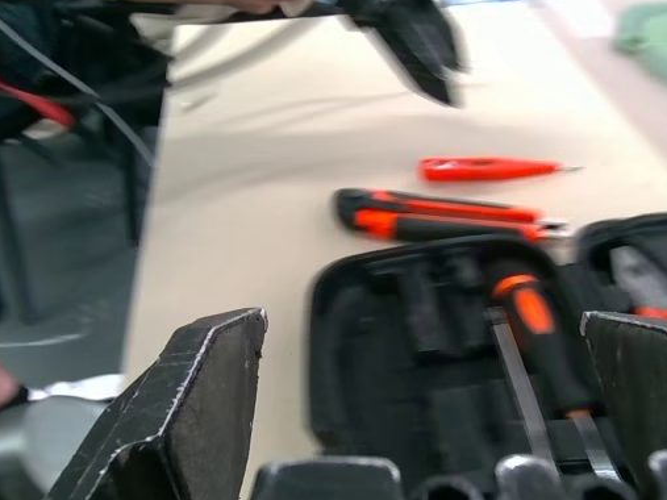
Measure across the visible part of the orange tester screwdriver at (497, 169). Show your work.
True size ≈ 12.4 cm
Edges: (419, 169), (579, 169)
Size in the image = 579 − 419 = 160 px
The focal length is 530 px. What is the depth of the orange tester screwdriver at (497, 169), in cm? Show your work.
Depth = focal length × true size ÷ size in the image = 530 × 12.4 ÷ 160 = 41.1 cm
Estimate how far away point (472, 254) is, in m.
0.30
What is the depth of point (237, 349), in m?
0.09
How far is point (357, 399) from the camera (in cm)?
25.4
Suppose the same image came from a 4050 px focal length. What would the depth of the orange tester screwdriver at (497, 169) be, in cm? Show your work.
Depth = focal length × true size ÷ size in the image = 4050 × 12.4 ÷ 160 = 313.9 cm
